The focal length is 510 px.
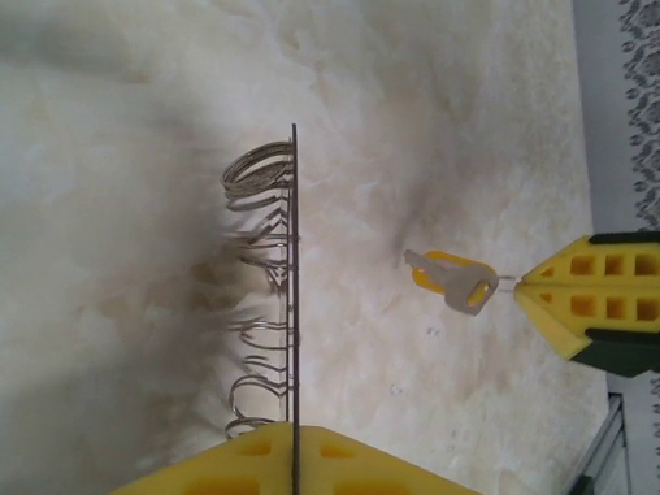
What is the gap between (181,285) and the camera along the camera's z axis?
0.176 metres

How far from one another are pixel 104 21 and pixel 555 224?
18.92 inches

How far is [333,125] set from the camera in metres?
0.252

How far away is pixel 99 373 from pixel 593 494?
1.901 ft

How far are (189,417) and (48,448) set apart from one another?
48 millimetres

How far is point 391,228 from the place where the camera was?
0.288 meters

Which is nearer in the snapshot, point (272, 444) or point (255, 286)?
point (272, 444)

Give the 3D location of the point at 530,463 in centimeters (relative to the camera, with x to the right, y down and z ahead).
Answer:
(16.9, 18.2, 43.6)

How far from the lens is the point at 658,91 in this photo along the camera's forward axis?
2.204 feet

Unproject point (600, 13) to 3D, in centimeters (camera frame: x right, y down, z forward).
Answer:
(35.3, -30.5, 69.9)

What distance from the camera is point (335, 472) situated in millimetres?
72

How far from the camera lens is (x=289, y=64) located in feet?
0.753

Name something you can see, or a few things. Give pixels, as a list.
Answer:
- keyring (264, 176)

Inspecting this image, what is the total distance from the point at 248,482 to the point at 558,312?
0.633 ft

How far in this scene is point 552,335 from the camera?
9.37 inches

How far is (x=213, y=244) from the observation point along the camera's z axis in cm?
18.9

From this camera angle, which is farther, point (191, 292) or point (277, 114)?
point (277, 114)

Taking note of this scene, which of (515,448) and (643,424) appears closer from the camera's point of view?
(515,448)
